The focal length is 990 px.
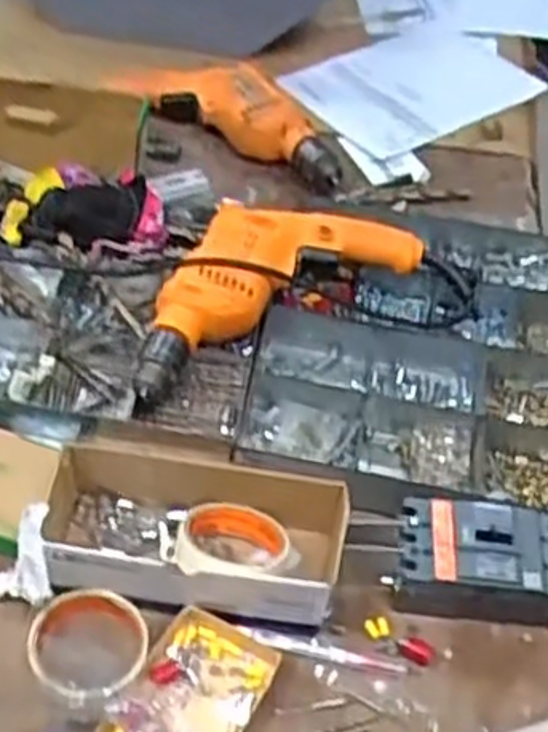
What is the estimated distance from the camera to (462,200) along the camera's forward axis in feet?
3.847

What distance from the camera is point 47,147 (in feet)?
3.451

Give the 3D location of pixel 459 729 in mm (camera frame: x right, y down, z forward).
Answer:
(137, 269, 721)

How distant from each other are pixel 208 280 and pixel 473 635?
37.3 cm

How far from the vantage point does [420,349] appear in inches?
37.46

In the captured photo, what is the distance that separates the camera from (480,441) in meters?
0.878

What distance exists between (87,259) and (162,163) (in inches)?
8.76

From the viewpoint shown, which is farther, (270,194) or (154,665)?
(270,194)

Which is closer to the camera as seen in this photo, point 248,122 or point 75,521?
point 75,521

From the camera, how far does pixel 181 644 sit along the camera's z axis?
74.0cm

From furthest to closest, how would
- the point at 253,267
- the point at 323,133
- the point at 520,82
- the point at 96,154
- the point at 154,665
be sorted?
the point at 520,82, the point at 323,133, the point at 96,154, the point at 253,267, the point at 154,665

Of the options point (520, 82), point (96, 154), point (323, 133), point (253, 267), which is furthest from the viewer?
point (520, 82)

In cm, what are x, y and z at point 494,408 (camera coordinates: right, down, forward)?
(21.0, 4.1, 94.9)

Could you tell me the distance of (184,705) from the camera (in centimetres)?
70.9

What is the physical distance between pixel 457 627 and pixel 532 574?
2.99 inches

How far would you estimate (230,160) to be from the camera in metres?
1.164

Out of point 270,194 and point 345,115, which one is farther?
point 345,115

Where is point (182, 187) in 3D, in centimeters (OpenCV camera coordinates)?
(-10.2, -19.7, 111.0)

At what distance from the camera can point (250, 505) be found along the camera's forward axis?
79.4 centimetres

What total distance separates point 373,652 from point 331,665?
0.034 metres

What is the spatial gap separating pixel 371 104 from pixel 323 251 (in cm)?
39.6

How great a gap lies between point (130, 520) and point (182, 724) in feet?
0.609

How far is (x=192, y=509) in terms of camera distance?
800 mm
